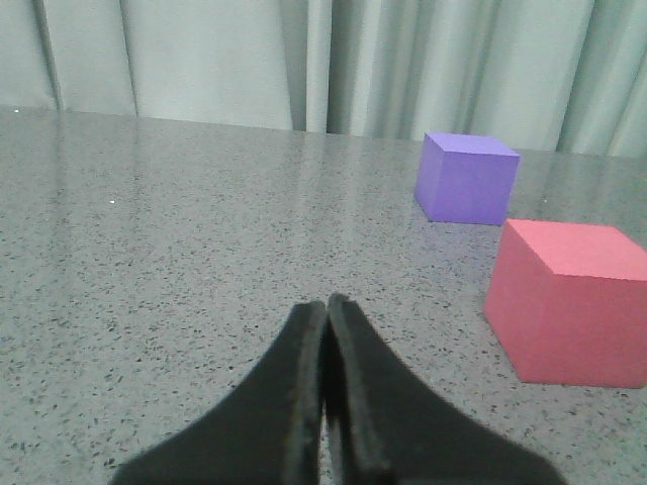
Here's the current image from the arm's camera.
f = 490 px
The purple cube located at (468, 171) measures 80 millimetres across.
